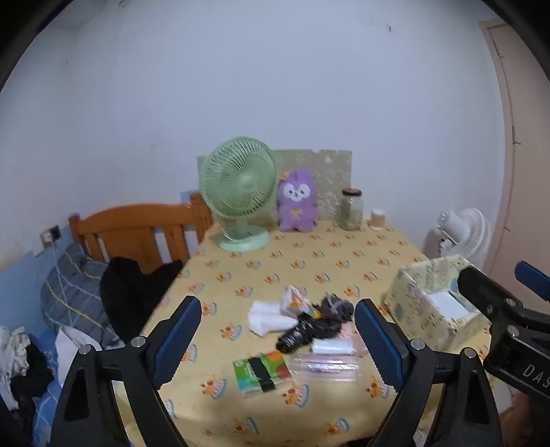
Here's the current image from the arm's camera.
Under 40 cm from the camera, the point at (244, 414)? Answer: yes
Distance of the point at (230, 334) from the lens? Report lengths in cm. Answer: 35.2 cm
Which sits further from the lens, the point at (136, 266) or the point at (111, 321)? Answer: the point at (136, 266)
I'd like to know how much farther the point at (414, 240) is than the point at (351, 293) from where the camera is. Report lengths in cm. Answer: 38.3 cm
Report the depth value at the point at (416, 170). Report lengths in cm. Answer: 72.5 cm
